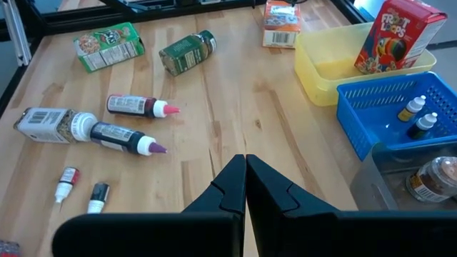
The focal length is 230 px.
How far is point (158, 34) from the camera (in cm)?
54.1
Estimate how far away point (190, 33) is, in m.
0.536
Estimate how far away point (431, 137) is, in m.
0.339
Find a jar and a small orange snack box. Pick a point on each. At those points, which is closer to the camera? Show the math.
Jar: at (432, 183), depth ≈ 26.1 cm
Small orange snack box: at (281, 16), depth ≈ 47.9 cm
Comparison: 26.1 < 47.9
Closer: jar
